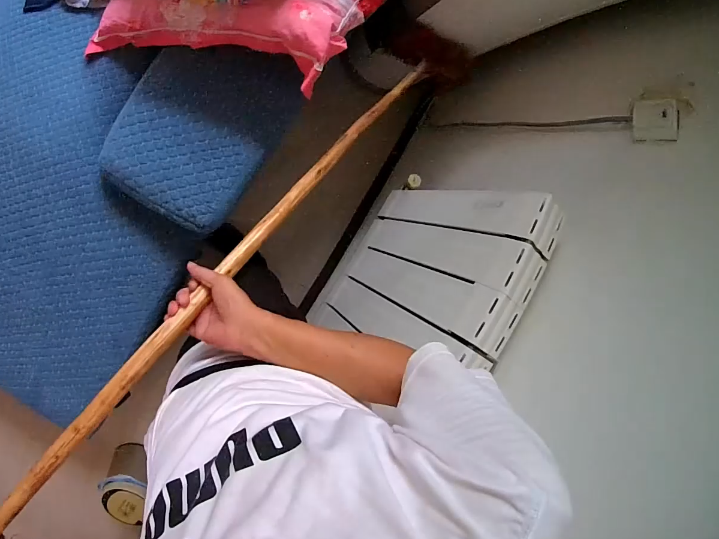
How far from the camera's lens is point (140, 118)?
26.96 inches

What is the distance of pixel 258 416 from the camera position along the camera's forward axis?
0.318 meters

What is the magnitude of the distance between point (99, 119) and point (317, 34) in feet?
1.868

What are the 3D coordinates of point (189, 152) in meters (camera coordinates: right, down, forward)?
(-0.371, -0.263, 0.730)

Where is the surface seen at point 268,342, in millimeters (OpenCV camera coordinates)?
(-107, 88, 428)

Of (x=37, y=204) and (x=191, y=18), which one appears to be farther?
(x=37, y=204)

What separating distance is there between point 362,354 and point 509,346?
11.38 inches

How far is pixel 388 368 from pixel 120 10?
951 mm

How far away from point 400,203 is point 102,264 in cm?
78.4

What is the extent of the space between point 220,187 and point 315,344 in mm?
519

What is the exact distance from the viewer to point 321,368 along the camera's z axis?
1.393ft

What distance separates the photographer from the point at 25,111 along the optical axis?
594 millimetres

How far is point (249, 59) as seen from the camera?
2.506 feet

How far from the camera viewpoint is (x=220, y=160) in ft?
2.484

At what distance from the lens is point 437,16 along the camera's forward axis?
0.824 m

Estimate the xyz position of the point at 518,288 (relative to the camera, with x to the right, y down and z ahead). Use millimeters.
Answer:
(256, 32, 549)

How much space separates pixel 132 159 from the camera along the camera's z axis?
696 mm

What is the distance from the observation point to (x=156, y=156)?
0.705 metres

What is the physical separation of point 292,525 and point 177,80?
2.859ft
